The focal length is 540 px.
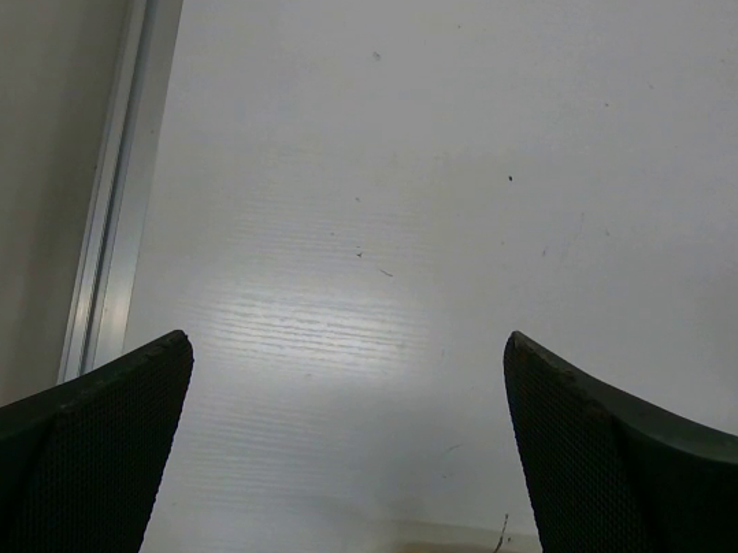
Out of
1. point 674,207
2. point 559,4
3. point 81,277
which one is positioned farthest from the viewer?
point 559,4

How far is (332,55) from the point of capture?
1.329ft

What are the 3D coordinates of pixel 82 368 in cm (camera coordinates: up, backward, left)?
(-6.2, -35.9, 19.3)

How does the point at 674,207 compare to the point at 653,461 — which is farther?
the point at 674,207

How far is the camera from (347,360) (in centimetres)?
36.5

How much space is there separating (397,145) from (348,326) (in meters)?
0.137

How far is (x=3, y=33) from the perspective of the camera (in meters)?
0.398

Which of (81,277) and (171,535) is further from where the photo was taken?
(81,277)

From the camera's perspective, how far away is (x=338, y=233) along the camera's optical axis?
0.381 meters

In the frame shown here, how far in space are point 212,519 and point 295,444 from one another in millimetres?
70

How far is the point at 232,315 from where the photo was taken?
0.367 m

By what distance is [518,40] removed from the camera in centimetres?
41.5

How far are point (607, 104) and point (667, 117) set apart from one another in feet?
0.156

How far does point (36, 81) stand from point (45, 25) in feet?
0.152

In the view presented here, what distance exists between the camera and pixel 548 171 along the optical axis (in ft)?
1.302

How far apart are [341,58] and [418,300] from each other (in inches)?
7.54

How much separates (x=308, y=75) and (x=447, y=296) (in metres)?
0.193

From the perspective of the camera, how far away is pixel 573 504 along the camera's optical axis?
0.097 meters

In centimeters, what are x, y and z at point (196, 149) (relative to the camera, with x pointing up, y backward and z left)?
(9.1, -38.7, 12.4)

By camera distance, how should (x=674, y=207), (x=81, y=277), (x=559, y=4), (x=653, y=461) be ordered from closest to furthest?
(x=653, y=461) < (x=81, y=277) < (x=674, y=207) < (x=559, y=4)

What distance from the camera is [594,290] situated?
0.382 meters

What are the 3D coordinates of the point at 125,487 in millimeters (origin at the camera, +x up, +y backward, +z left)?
(-43, -108, 49)

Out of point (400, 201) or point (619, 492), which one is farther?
point (400, 201)
